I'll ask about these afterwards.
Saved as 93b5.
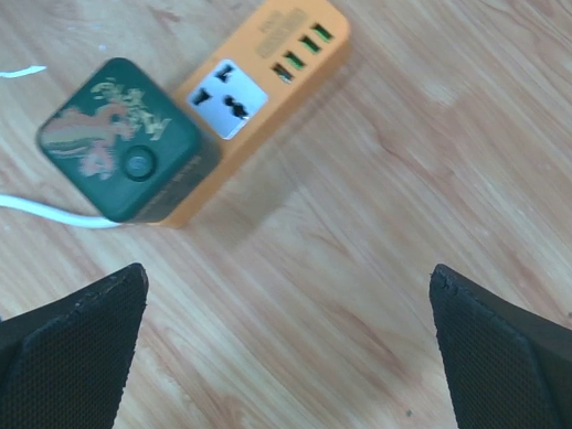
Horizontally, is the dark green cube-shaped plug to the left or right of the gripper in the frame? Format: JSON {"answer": "left"}
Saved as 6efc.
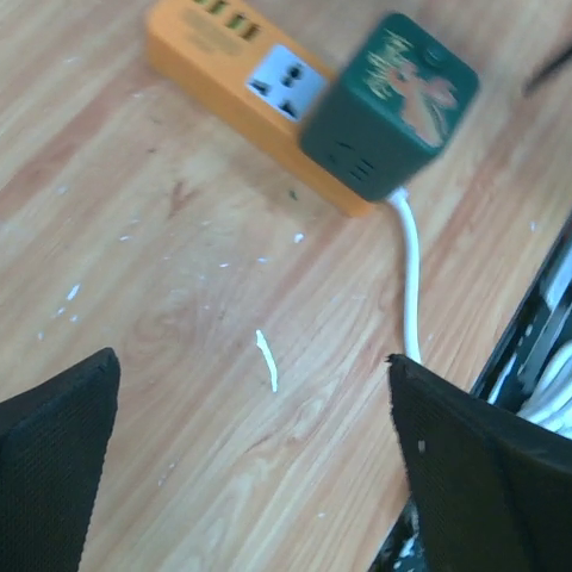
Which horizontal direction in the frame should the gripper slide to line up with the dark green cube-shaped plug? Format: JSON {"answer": "right"}
